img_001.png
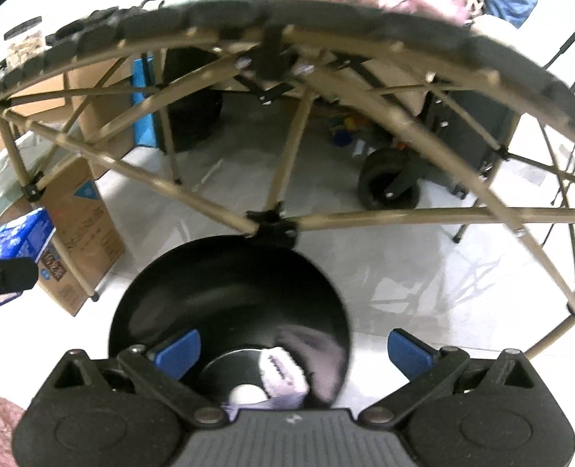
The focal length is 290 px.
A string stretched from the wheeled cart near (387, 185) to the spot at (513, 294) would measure 18.2 inches.
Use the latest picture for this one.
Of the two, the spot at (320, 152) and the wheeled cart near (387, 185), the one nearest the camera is the wheeled cart near (387, 185).
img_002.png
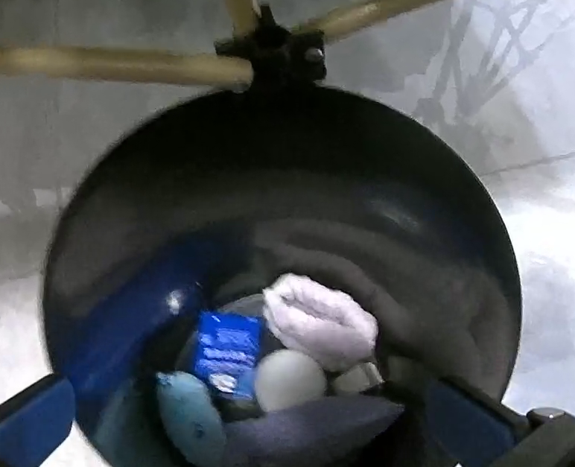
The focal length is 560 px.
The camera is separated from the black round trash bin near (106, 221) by 10.7 inches.
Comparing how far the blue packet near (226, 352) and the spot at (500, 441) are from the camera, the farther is the blue packet near (226, 352).
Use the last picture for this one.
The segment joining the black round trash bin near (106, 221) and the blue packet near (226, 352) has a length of 8.4 inches.
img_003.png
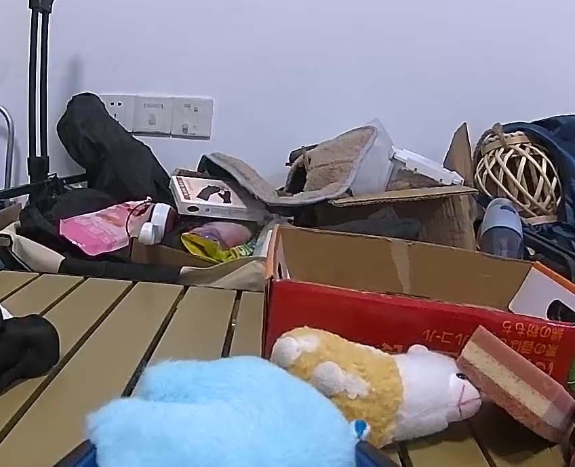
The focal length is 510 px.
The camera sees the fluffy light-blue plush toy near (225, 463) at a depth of 4.6 inches.
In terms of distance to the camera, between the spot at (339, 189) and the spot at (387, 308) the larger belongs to the spot at (339, 189).
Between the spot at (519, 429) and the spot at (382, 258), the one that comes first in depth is the spot at (519, 429).
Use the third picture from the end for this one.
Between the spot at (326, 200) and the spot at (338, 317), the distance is 22.3 inches.
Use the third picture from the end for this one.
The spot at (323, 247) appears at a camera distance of 26.1 inches.
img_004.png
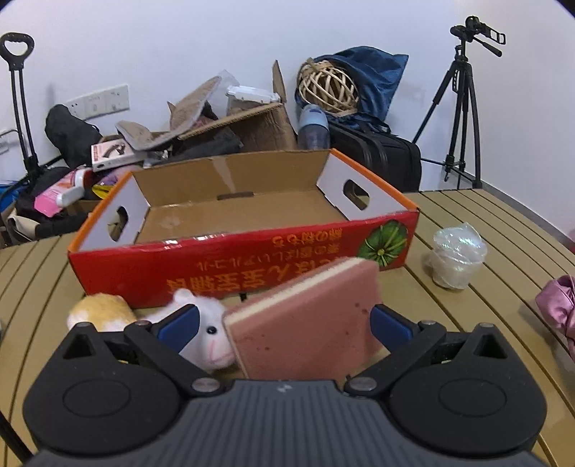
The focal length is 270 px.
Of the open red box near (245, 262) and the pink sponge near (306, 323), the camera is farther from the open red box.
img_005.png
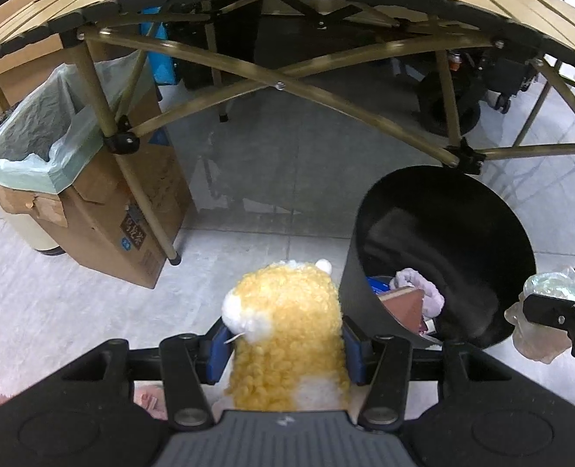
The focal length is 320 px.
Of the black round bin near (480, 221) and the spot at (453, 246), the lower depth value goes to the black round bin near (480, 221).
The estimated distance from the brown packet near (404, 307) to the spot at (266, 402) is 13.9 inches.
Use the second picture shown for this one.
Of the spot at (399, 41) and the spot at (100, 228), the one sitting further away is the spot at (399, 41).
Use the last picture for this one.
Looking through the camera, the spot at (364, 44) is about 40.9 inches away.
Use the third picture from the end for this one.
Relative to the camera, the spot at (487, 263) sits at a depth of 23.1 inches.
